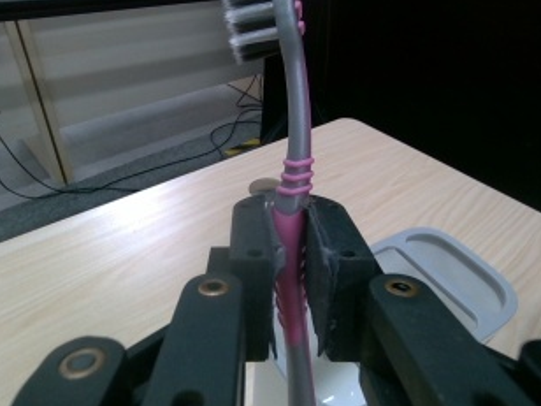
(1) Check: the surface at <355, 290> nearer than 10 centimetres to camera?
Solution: Yes
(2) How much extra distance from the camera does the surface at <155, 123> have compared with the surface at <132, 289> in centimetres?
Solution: 154.7 centimetres
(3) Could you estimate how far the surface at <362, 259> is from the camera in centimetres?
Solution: 7.7 centimetres
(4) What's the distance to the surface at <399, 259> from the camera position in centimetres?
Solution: 25.6 centimetres
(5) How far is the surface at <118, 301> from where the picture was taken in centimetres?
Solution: 32.9 centimetres
